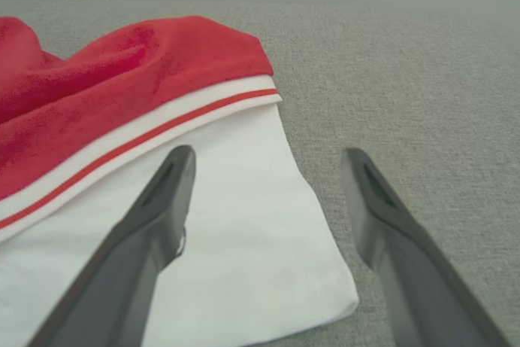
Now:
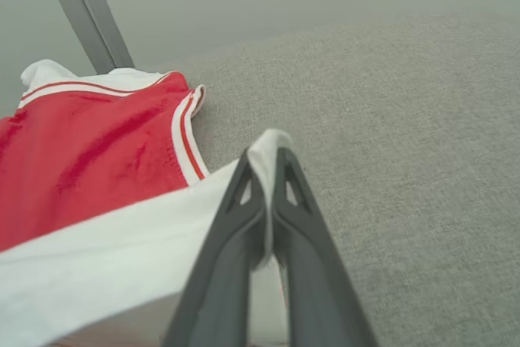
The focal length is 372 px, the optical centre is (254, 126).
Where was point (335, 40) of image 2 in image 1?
[359, 30]
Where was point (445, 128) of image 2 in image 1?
[492, 181]
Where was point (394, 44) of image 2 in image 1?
[428, 53]
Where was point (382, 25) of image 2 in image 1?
[414, 25]
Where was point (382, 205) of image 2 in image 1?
hidden
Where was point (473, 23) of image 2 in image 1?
[518, 50]
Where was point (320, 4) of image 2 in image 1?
out of view
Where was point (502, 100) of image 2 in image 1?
out of view
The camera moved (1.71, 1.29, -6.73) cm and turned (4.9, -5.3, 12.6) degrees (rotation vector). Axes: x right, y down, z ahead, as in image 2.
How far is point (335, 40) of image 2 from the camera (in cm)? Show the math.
Match in image 1: (359, 30)
Lens distortion: small
With the camera's turn undone = (359, 30) rotated by (-4.9, 5.3, -12.6) degrees = (374, 37)
Parallax in x = 374 − 335 = 39 px
Pixels from centre = 374 − 254 = 120 px
Depth = (focal length × move right − pixels from centre × move ahead) ÷ parallax = (372 × 1.71 − 120 × (-6.73)) ÷ 39 = (636.12 − (-807.6)) ÷ 39 = 1443.72 ÷ 39 = 37.0 cm
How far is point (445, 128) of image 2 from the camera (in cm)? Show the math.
Match in image 1: (492, 181)
Lens distortion: small
With the camera's turn undone = (492, 181) rotated by (-4.9, 5.3, -12.6) degrees = (557, 157)
Parallax in x = 557 − 445 = 112 px
Pixels from centre = 557 − 254 = 303 px
Depth = (focal length × move right − pixels from centre × move ahead) ÷ parallax = (372 × 1.71 − 303 × (-6.73)) ÷ 112 = (636.12 − (-2039.19)) ÷ 112 = 2675.31 ÷ 112 = 23.9 cm
